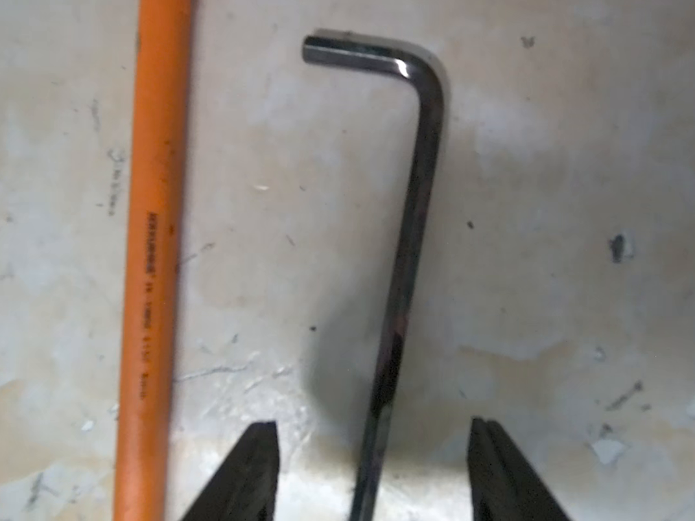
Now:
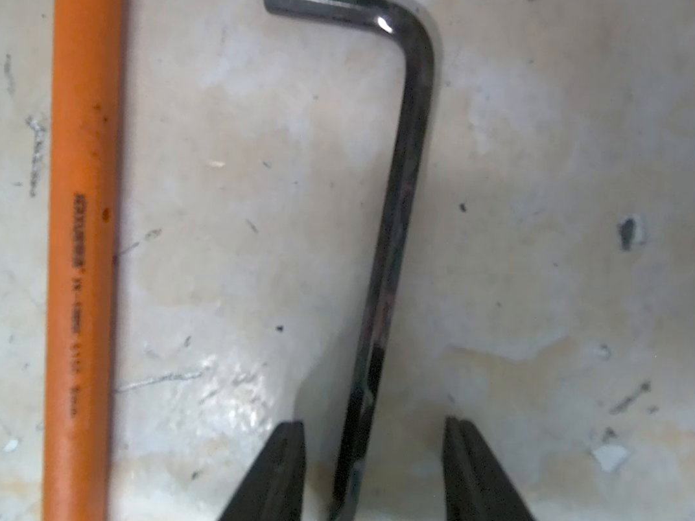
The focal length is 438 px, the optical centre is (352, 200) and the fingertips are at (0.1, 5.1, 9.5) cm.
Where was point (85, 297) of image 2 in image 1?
[154, 298]
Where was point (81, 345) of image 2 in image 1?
[150, 338]
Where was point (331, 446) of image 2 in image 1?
[356, 431]
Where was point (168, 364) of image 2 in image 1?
[218, 358]
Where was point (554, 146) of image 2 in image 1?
[550, 171]
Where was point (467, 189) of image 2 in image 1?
[474, 209]
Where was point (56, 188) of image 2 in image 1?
[134, 208]
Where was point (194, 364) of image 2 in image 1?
[241, 358]
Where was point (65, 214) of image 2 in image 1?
[140, 229]
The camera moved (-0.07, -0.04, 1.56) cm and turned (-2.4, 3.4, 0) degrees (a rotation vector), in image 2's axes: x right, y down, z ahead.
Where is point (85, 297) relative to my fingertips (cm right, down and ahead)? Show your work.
Match in image 1: (154, 298)
Lens distortion: small
With the camera's turn undone = (154, 298) rotated by (2.4, -3.4, 0) degrees = (124, 281)
Shift in x = 124 - 85 = 39 px
Pixels from centre = 124 - 352 = -228 px
Depth = (focal length × move right - pixels from centre × move ahead) / shift = (438 × (-0.07) - (-228) × 1.56) / 39 = (-30.66 - (-355.68)) / 39 = 325.02 / 39 = 8.3 cm
Right of the camera = (x - centre x) × depth / focal length = (85 - 352) × 8.3 / 438 = -5.1 cm
Down from the camera = (y - centre y) × depth / focal length = (297 - 200) × 8.3 / 438 = 1.8 cm
From the fingertips = (right, down, depth) - fingertips = (-5.1, 1.8, 8.3) - (0.1, 5.1, 9.5) = (-5.2, -3.3, -1.2) cm
Between the fingers? no
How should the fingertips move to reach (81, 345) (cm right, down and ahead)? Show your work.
Match in image 1: (150, 338)
Lens distortion: small
With the camera's turn undone = (150, 338) rotated by (2.4, -3.4, 0) degrees = (120, 322)
Shift in x = 120 - 81 = 39 px
Pixels from centre = 120 - 352 = -232 px
Depth = (focal length × move right - pixels from centre × move ahead) / shift = (438 × (-0.07) - (-232) × 1.56) / 39 = (-30.66 - (-361.92)) / 39 = 331.26 / 39 = 8.5 cm
Right of the camera ≈ -5.3 cm
Down from the camera ≈ 2.6 cm
From the fingertips = (right, down, depth) - fingertips = (-5.3, 2.6, 8.5) - (0.1, 5.1, 9.5) = (-5.4, -2.5, -1.0) cm
Between the fingers? no
